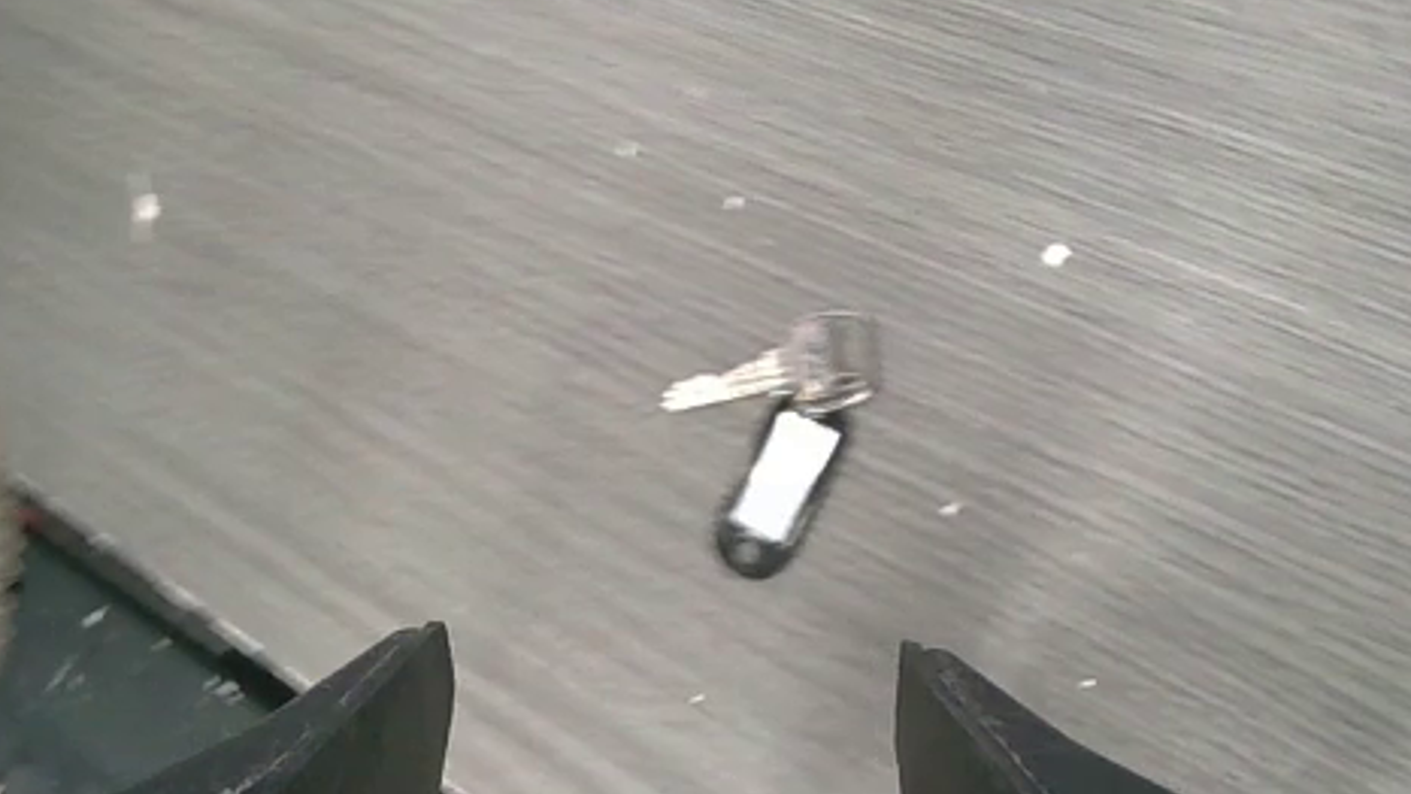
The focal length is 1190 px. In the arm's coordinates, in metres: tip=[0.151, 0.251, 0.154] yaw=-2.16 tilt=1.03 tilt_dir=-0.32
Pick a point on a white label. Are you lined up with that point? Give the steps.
White label: at (767, 483)
Spot straight below the gripper: (915, 664)
Offset right in the picture: about -0.035 m
Offset up in the picture: about 0.043 m
Picture right, in the arm's axes = (cos(yaw), sin(yaw)) = (cos(-2.16), sin(-2.16)) = (-0.556, -0.831)
Picture up, in the arm's axes = (-sin(yaw), cos(yaw)) = (0.831, -0.556)
Move = offset right * picture right + offset up * picture up = -0.035 * (-0.556, -0.831) + 0.043 * (0.831, -0.556) = (0.055, 0.005) m
Target = tip + move = (0.151, 0.251) + (0.055, 0.005) = (0.206, 0.256) m
Distance to move = sqrt(0.055^2 + 0.005^2) = 0.055 m
Lined up (within 0.02 m)? 0.055 >= 0.02, so no
